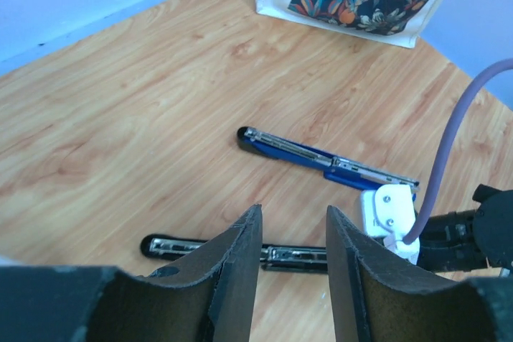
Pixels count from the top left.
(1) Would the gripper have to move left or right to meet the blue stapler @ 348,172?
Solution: Hmm, right.
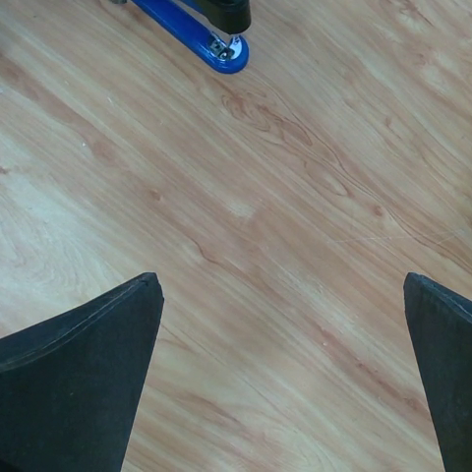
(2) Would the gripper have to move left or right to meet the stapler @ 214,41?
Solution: Hmm, left.
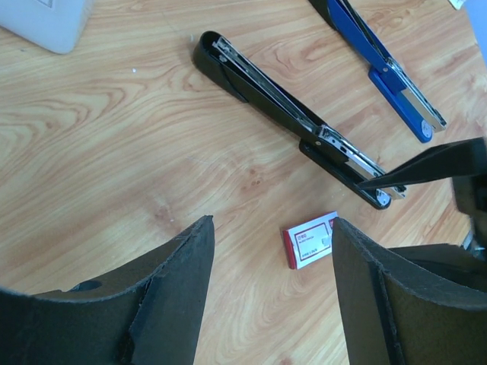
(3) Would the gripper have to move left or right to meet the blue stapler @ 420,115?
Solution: Hmm, right.
